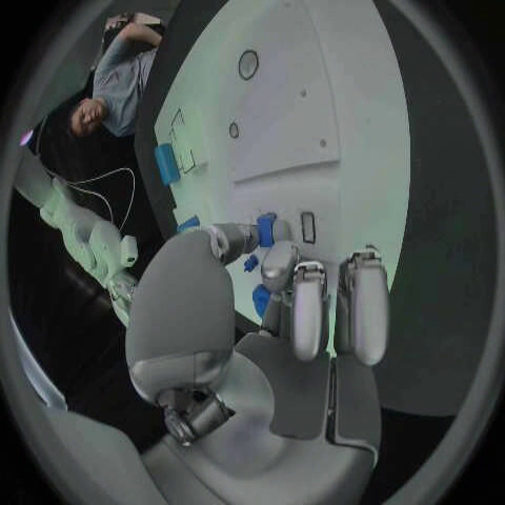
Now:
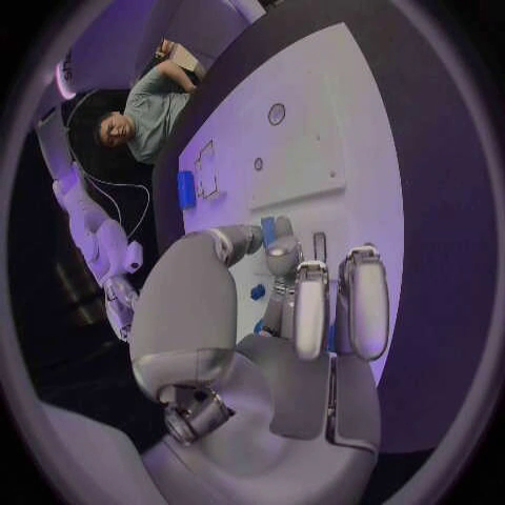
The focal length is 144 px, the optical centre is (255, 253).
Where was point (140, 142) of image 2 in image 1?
[116, 117]
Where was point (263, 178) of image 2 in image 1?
[242, 147]
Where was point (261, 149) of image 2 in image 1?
[235, 112]
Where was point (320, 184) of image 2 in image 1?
[308, 156]
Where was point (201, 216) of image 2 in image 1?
[187, 187]
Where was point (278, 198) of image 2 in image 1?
[259, 171]
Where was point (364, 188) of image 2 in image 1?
[364, 163]
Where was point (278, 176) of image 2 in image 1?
[257, 144]
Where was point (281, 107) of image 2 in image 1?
[253, 55]
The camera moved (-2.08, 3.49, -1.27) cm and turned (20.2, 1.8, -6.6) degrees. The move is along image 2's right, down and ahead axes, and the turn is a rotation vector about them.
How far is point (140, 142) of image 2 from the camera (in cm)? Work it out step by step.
Match in image 1: (116, 117)
Lens distortion: too large to triangulate
Depth by eye ≈ 64.0 cm
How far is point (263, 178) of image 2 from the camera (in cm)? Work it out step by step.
Match in image 1: (242, 147)
Lens distortion: too large to triangulate
Depth by eye ≈ 16.0 cm
